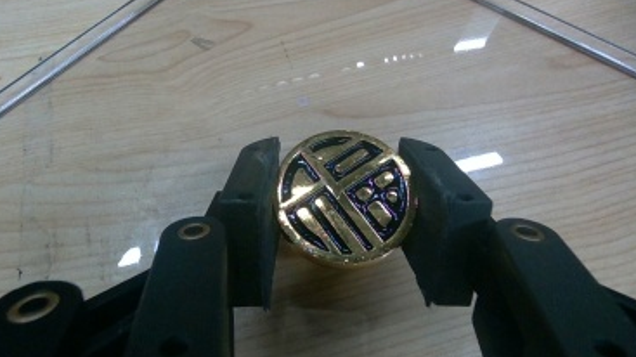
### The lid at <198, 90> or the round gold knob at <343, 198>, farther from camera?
Comparing how far the lid at <198, 90> and the round gold knob at <343, 198> are from the camera, the farther is the lid.

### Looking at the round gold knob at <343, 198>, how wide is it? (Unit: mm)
The real-world width of the round gold knob at <343, 198> is close to 26 mm.

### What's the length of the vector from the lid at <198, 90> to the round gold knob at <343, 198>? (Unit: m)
Taking depth into account, the lid at <198, 90> and the round gold knob at <343, 198> are 0.089 m apart.

